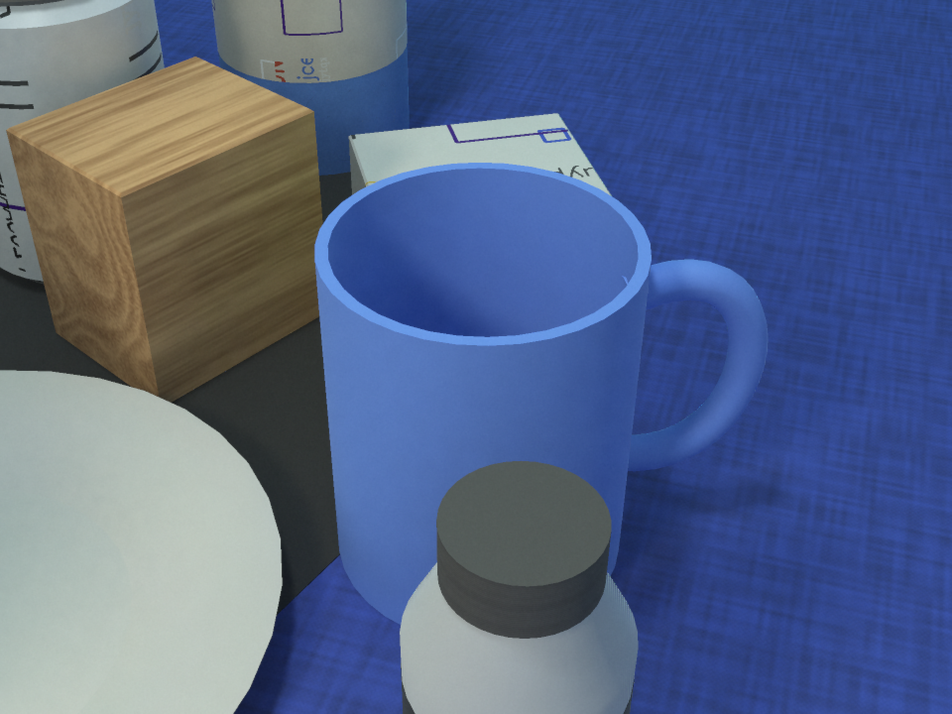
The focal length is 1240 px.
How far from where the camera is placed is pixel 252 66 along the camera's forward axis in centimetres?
47.4

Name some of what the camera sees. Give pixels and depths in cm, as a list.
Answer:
- bottle (519, 602): 20.4 cm
- block (174, 222): 35.4 cm

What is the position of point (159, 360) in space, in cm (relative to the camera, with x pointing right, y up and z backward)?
(-9.5, -0.1, -37.2)

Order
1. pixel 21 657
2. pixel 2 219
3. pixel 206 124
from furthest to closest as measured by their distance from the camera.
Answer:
pixel 2 219 → pixel 206 124 → pixel 21 657

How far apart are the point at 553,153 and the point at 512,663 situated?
271 millimetres

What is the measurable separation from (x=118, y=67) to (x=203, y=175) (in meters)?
0.07

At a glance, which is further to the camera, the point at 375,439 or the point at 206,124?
the point at 206,124

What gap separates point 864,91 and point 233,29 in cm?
28.3

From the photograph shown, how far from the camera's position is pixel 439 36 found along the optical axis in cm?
60.7

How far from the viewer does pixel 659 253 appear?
1.493ft

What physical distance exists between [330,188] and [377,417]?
23.0 cm

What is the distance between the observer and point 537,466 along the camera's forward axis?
224mm

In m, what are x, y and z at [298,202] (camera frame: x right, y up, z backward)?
(-0.055, 0.048, -0.389)

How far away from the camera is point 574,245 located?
1.036 feet

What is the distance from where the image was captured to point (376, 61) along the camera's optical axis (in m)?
0.48

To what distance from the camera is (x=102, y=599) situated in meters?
0.32

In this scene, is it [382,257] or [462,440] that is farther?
[382,257]

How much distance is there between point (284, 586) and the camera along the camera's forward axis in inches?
12.82
